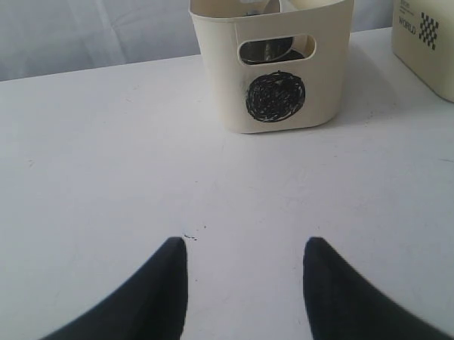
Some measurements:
Tell me whether the jaws would still fall short of the circle bin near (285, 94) once pushed 20 centimetres along their axis. True or false?
=> true
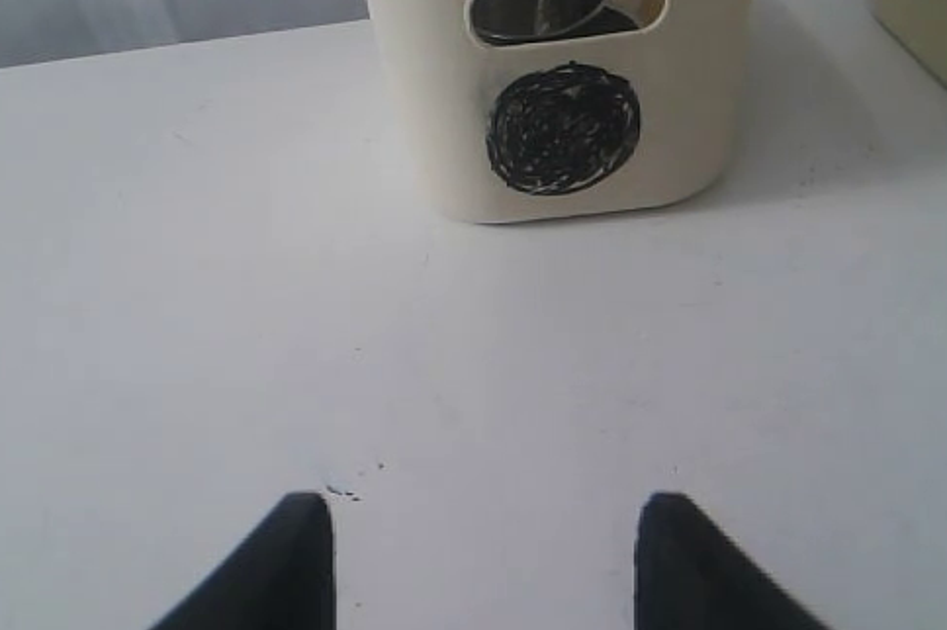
Tell me whether the jaws would still fall short of the circle bin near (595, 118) once pushed 10 centimetres along their axis. True or false?
=> true
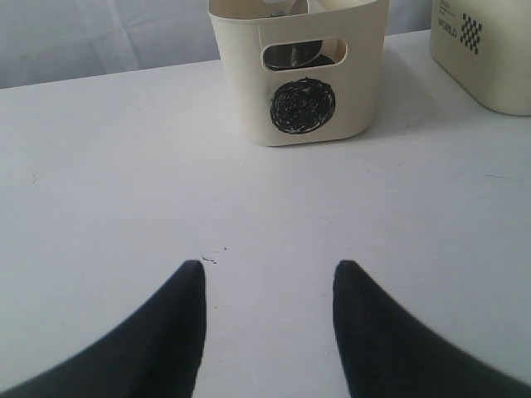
Tell me whether the jaws would still fall short of the circle bin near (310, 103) once pushed 37 centimetres along their axis. True or false?
=> false
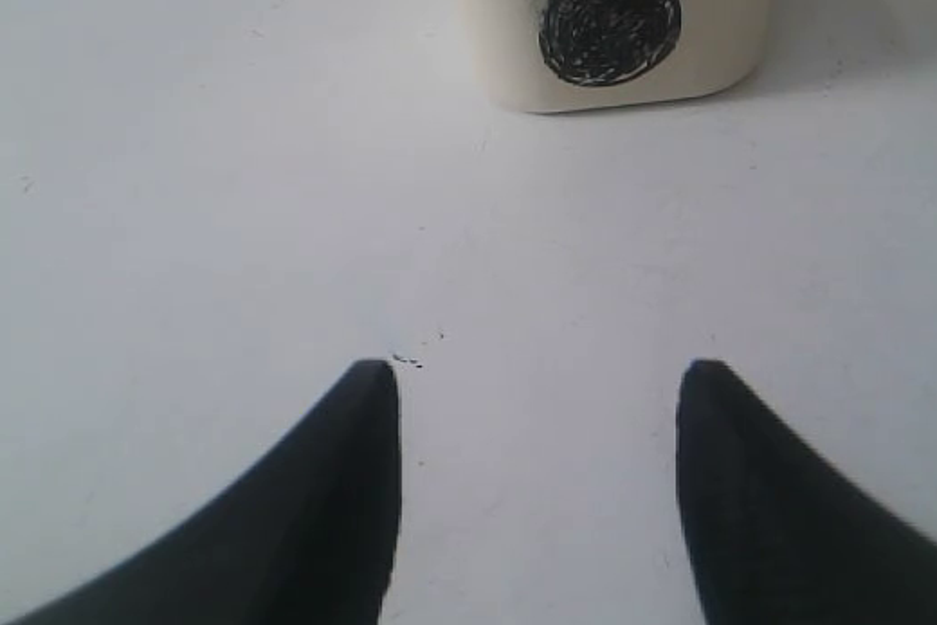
Tell me whether the jaws would still fall short of the circle bin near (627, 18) once pushed 20 centimetres along their axis. True or false?
=> true
